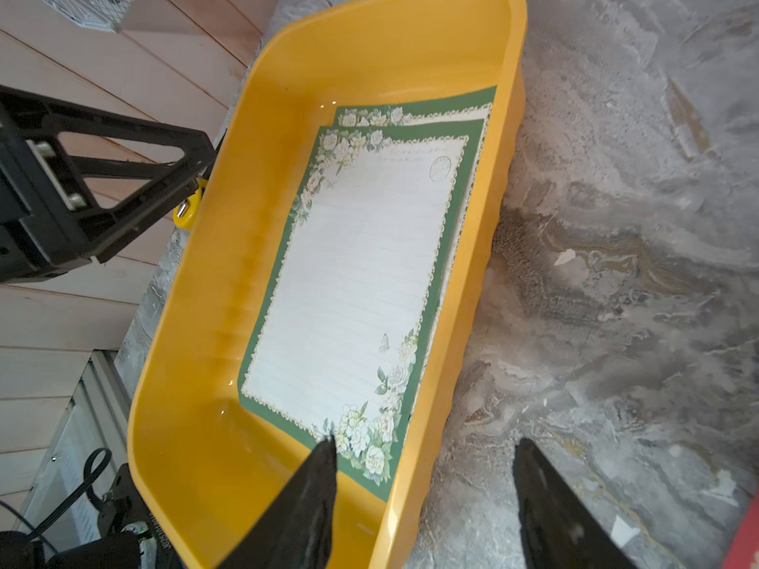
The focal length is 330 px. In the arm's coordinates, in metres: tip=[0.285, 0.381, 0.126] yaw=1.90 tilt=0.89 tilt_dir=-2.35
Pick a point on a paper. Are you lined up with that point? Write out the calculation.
Paper: at (352, 269)
Where the gripper would land if it went straight down: (520, 424)
Gap right in the picture ≈ -0.125 m
Gap up in the picture ≈ 0.102 m
Picture right, in the arm's axes = (cos(yaw), sin(yaw)) = (cos(1.90), sin(1.90)) = (-0.323, 0.946)
Picture up, in the arm's axes = (-sin(yaw), cos(yaw)) = (-0.946, -0.323)
Move = gap right · picture right + gap up · picture up = -0.125 · (-0.323, 0.946) + 0.102 · (-0.946, -0.323) = (-0.056, -0.151) m
New position = tip + move = (0.285, 0.381) + (-0.056, -0.151) = (0.229, 0.230) m
Length of the move = √((-0.056)² + (-0.151)²) = 0.161 m
Lined up (within 0.02 m)? 0.161 ≥ 0.02, so no
